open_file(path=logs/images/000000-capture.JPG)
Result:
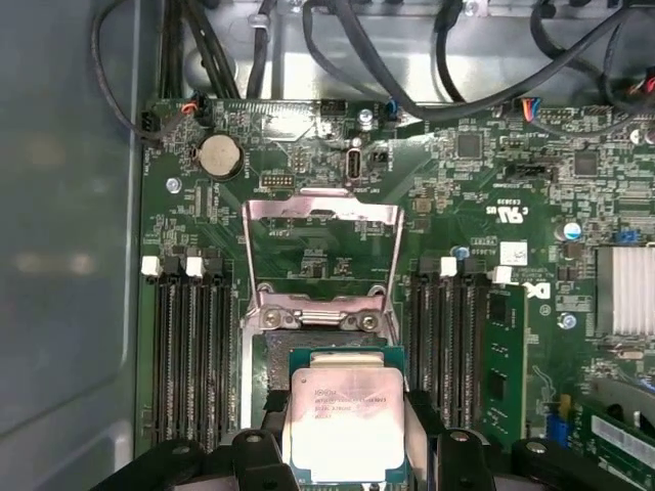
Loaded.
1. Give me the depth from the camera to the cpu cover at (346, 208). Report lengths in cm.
19.8 cm
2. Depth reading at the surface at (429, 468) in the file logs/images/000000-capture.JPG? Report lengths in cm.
11.1 cm
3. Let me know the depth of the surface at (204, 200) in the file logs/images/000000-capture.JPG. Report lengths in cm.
20.1 cm
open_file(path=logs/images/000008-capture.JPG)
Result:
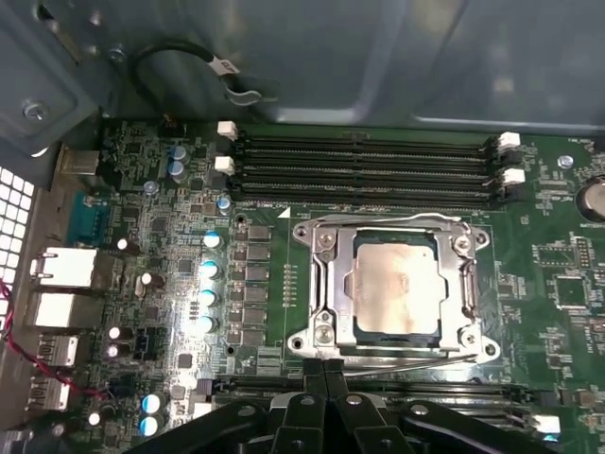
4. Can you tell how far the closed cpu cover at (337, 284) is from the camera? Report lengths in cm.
18.3 cm
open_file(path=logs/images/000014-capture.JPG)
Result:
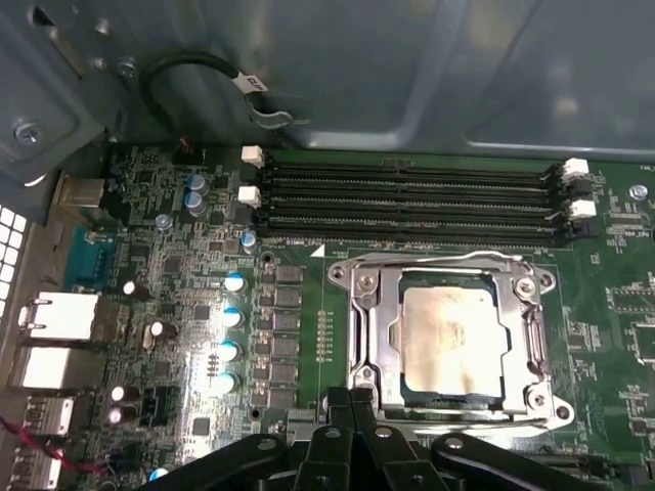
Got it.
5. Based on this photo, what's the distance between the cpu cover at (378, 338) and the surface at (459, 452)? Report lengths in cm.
6.8 cm
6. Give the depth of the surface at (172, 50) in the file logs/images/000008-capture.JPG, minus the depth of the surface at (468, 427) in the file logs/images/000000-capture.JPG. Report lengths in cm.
-3.3 cm
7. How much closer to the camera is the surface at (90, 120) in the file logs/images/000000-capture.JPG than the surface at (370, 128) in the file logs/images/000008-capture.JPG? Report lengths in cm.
4.9 cm
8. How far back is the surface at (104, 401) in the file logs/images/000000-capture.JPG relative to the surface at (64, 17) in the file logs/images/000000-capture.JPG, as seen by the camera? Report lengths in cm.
3.1 cm
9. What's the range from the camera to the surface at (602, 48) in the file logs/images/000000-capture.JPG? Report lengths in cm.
19.9 cm
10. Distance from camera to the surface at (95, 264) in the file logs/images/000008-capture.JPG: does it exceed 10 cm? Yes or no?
Yes
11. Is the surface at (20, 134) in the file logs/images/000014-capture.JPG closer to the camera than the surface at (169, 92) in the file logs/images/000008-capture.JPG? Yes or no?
Yes
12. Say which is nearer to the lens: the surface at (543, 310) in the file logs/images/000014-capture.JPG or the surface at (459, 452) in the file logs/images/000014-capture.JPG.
The surface at (459, 452) in the file logs/images/000014-capture.JPG
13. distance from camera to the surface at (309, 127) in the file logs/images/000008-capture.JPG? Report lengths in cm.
21.1 cm
